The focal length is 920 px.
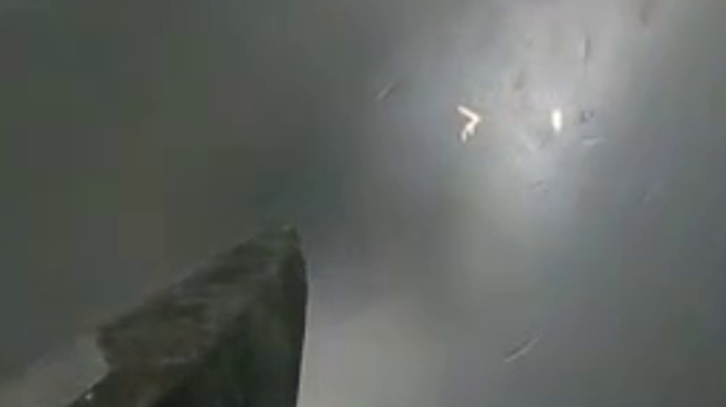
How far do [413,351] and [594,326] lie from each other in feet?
0.206

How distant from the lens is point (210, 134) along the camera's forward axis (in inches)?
12.05

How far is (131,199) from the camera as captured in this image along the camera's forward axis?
12.09 inches

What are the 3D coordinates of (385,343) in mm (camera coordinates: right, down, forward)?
(8, 46, 314)

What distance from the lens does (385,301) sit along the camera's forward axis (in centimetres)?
31.2

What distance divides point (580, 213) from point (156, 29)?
0.508ft

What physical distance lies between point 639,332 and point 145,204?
0.565 feet

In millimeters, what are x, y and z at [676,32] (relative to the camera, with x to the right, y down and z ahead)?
(110, -59, 308)

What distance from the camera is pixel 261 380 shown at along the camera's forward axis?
3.51 inches

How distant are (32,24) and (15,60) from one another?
13 mm

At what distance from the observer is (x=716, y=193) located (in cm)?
31.2

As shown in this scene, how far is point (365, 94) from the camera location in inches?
12.06

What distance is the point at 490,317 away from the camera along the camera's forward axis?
0.314 m

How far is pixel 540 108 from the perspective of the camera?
0.308m

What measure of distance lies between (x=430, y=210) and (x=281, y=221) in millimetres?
50

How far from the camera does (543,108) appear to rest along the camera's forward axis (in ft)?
1.012

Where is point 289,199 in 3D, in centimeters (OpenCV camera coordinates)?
(-2.4, -0.2, 30.9)

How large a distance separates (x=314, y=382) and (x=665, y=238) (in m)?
0.129
